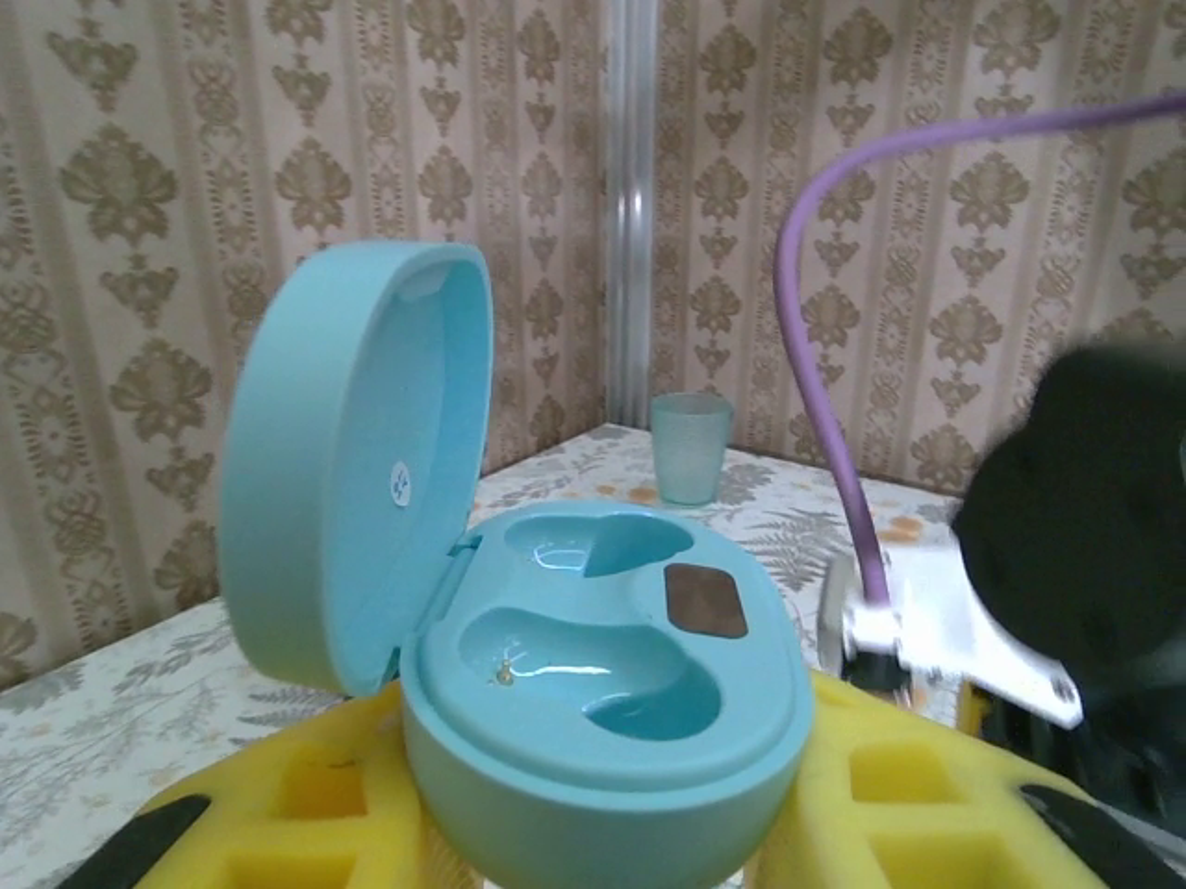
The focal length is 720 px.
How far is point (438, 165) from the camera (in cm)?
66.5
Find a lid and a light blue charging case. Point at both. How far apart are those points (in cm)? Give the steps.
Lid: pixel (410, 356), depth ≈ 8.4 cm
Light blue charging case: pixel (595, 658), depth ≈ 7.3 cm
Gap across the image ≈ 3.9 cm
Depth gap = 8.4 − 7.3 = 1.1 cm
Total distance = √(gap across the image² + depth gap²) = √(3.9² + 1.1²) = 4.1 cm
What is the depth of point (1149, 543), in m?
0.14
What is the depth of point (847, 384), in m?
0.81
